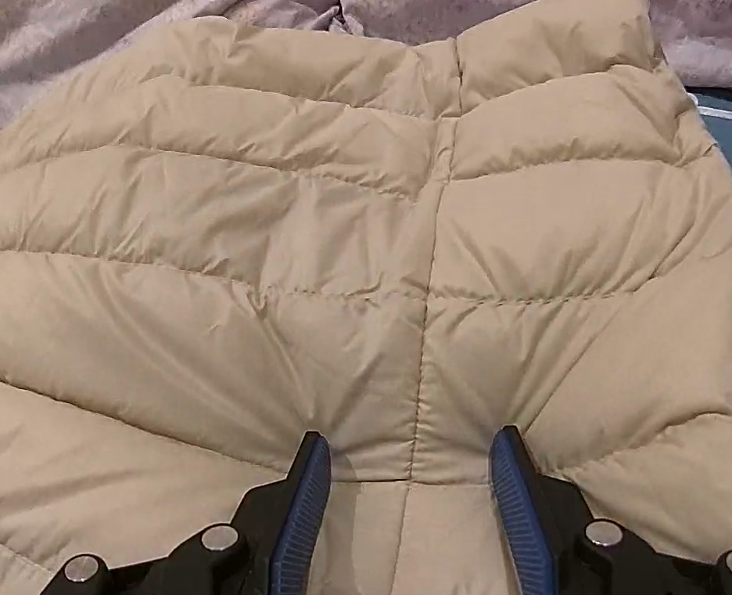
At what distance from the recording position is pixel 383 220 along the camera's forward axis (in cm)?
14.3

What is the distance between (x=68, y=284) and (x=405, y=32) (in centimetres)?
32.5

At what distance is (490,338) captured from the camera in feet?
0.38

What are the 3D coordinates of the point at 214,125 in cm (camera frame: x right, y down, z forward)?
(-5.7, -6.3, 16.4)

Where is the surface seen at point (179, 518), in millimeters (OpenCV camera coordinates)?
(-45, 51, 99)

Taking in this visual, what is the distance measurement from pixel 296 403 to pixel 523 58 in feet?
0.48

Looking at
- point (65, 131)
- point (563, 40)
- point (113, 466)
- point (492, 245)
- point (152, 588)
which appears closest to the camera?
point (152, 588)

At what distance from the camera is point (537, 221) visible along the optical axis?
0.411ft

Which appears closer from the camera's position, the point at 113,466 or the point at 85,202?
the point at 113,466

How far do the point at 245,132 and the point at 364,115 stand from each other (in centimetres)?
4.3

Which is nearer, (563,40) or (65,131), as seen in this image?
(563,40)

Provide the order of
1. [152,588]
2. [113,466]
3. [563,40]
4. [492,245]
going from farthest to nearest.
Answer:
[563,40]
[492,245]
[113,466]
[152,588]

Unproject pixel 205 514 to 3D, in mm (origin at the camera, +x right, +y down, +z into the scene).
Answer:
(-39, 50, 101)

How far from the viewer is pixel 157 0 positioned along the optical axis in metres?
0.36

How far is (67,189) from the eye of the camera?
5.78 inches

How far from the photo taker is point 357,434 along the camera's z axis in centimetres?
11.6

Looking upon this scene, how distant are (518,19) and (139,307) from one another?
17.7 centimetres

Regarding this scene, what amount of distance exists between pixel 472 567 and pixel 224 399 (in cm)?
7.3

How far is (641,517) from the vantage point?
8.2 cm

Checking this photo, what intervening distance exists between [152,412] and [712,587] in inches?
5.20

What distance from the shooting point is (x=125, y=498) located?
0.10m

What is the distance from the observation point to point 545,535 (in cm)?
7.3

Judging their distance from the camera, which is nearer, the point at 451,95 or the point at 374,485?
the point at 374,485
